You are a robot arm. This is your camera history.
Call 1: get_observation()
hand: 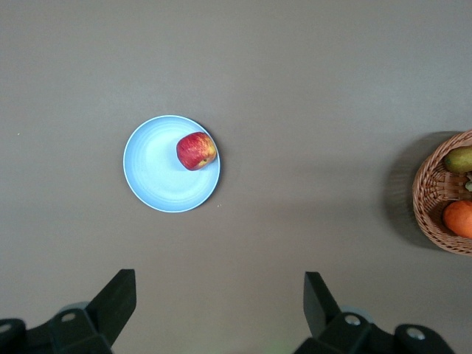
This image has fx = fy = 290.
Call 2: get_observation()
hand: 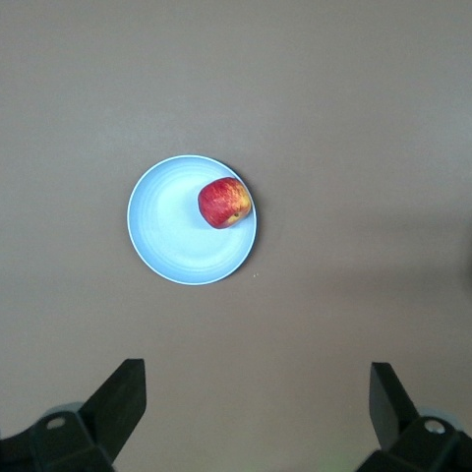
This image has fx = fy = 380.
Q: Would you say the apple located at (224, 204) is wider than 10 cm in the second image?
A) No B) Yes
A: A) No
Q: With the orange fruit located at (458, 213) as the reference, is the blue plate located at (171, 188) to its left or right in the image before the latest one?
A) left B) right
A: A) left
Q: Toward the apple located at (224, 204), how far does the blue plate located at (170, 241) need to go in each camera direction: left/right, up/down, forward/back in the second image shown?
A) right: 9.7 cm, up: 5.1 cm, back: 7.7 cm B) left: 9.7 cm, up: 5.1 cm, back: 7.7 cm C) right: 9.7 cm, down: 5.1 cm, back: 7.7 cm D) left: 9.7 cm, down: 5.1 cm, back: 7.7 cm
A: A) right: 9.7 cm, up: 5.1 cm, back: 7.7 cm
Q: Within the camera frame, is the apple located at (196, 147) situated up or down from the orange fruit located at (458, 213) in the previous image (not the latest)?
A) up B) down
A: A) up
